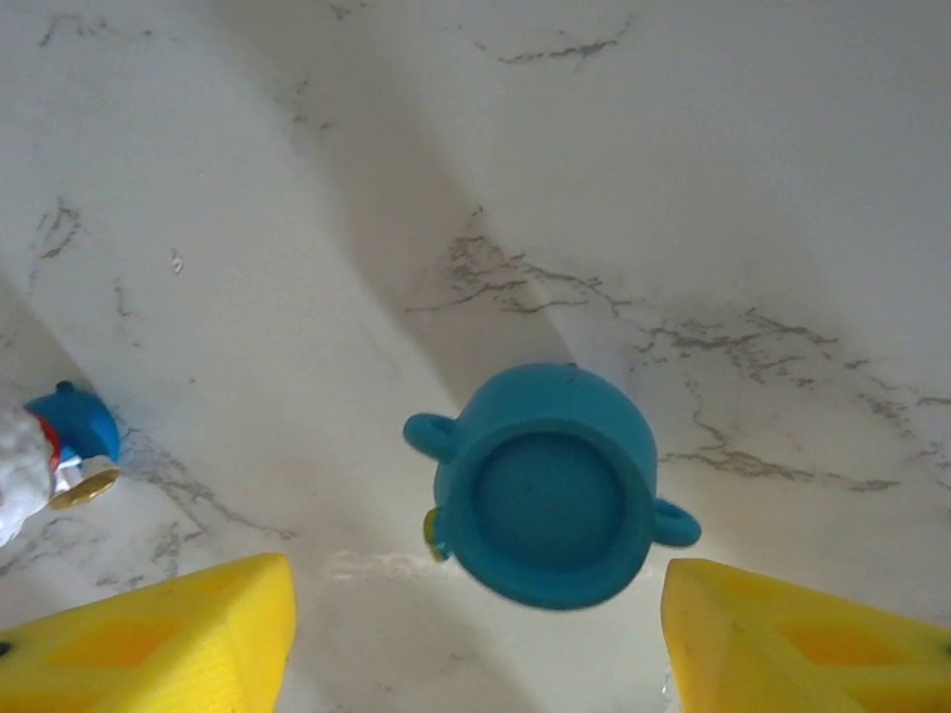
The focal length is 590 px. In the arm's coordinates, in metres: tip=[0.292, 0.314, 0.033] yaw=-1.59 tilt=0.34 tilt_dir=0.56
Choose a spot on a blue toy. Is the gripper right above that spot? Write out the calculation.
Blue toy: pixel (547, 505)
Where the gripper would land: (499, 531)
Error right in the picture ≈ 0.013 m
Error up in the picture ≈ 0.023 m
Picture right, in the arm's axes = (cos(yaw), sin(yaw)) = (cos(-1.59), sin(-1.59)) = (-0.019, -1.000)
Picture up, in the arm's axes = (-sin(yaw), cos(yaw)) = (1.000, -0.019)
Move = error right * picture right + error up * picture up = 0.013 * (-0.019, -1.000) + 0.023 * (1.000, -0.019) = (0.023, -0.013) m
New position = tip + move = (0.292, 0.314) + (0.023, -0.013) = (0.315, 0.301) m
Length of the move = sqrt(0.023^2 + (-0.013)^2) = 0.026 m
Lined up (within 0.02 m)? 0.026 >= 0.02, so no
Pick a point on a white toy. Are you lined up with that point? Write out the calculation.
White toy: pixel (37, 461)
Where the gripper would land: (499, 531)
Error right in the picture ≈ -0.075 m
Error up in the picture ≈ 0.019 m
Picture right, in the arm's axes = (cos(yaw), sin(yaw)) = (cos(-1.59), sin(-1.59)) = (-0.019, -1.000)
Picture up, in the arm's axes = (-sin(yaw), cos(yaw)) = (1.000, -0.019)
Move = error right * picture right + error up * picture up = -0.075 * (-0.019, -1.000) + 0.019 * (1.000, -0.019) = (0.020, 0.075) m
New position = tip + move = (0.292, 0.314) + (0.020, 0.075) = (0.312, 0.389) m
Length of the move = sqrt(0.020^2 + 0.075^2) = 0.078 m
Lined up (within 0.02 m)? 0.078 >= 0.02, so no
